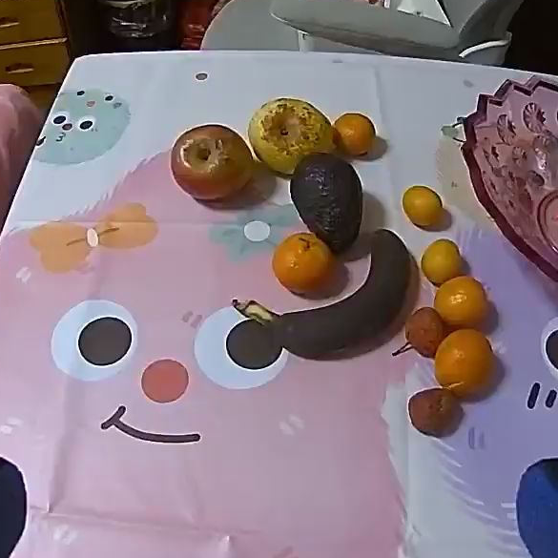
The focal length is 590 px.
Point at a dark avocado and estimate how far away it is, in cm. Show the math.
Pixel: (328, 202)
Opposite edges: (307, 155), (353, 243)
Apparent size = √((353 − 307)² + (243 − 155)²) = 99 px
Physical size ≈ 7.7 cm
Distance from the camera = focal length × physical size / apparent size = 590 × 7.7 / 99 = 45.9 cm
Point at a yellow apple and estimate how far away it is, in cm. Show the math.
Pixel: (290, 134)
Opposite edges: (253, 152), (323, 114)
Apparent size = √((323 − 253)² + (152 − 114)²) = 80 px
Physical size ≈ 6.7 cm
Distance from the camera = focal length × physical size / apparent size = 590 × 6.7 / 80 = 49.4 cm
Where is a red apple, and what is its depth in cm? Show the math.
Pixel: (212, 162)
Opposite edges: (171, 163), (257, 163)
Apparent size = 257 − 171 = 86 px
Physical size ≈ 7.0 cm
Distance from the camera = focal length × physical size / apparent size = 590 × 7.0 / 86 = 48.0 cm
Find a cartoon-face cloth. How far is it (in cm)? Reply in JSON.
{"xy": [174, 510], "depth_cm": 35.9}
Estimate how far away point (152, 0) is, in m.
1.459
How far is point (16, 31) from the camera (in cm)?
133.1
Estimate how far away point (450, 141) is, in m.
0.540
